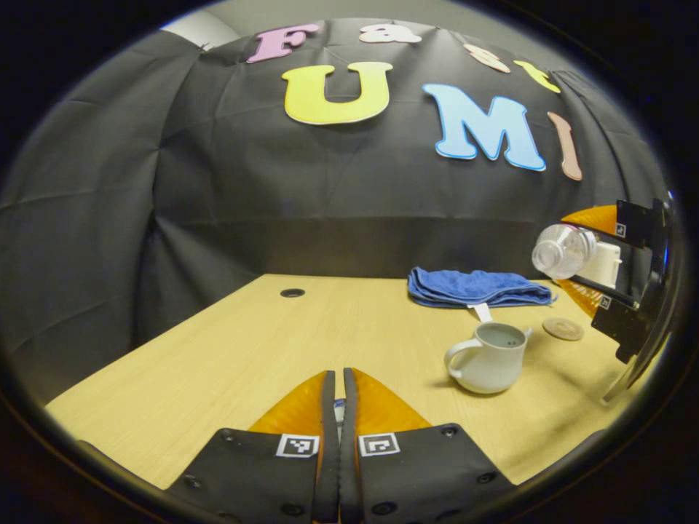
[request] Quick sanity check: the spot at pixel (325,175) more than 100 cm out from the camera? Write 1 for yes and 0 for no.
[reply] 0
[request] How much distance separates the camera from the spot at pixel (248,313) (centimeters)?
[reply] 40.6 cm.
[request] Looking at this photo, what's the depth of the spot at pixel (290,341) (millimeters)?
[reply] 312 mm.
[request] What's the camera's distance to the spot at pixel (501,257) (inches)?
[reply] 23.2 in.
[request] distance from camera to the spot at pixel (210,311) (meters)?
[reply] 0.396 m.
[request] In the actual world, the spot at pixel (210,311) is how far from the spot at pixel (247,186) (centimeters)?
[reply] 39.9 cm.
